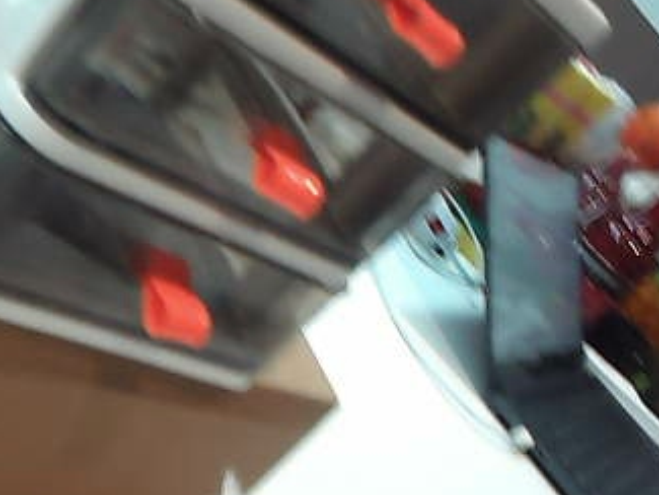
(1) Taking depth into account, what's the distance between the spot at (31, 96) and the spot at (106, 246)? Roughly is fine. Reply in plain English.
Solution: The vector from the spot at (31, 96) to the spot at (106, 246) has a length of 5 centimeters.
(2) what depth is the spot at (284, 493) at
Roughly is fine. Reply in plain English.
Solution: The distance from the camera to the spot at (284, 493) is 45 centimeters.
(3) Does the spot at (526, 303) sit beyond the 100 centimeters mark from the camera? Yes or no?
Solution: no
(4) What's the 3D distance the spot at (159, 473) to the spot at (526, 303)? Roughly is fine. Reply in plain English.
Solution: The real-world distance between the spot at (159, 473) and the spot at (526, 303) is approximately 54 centimeters.
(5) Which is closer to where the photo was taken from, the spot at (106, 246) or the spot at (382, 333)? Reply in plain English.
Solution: Of the spot at (106, 246) and the spot at (382, 333), the lower depth value goes to the spot at (106, 246).
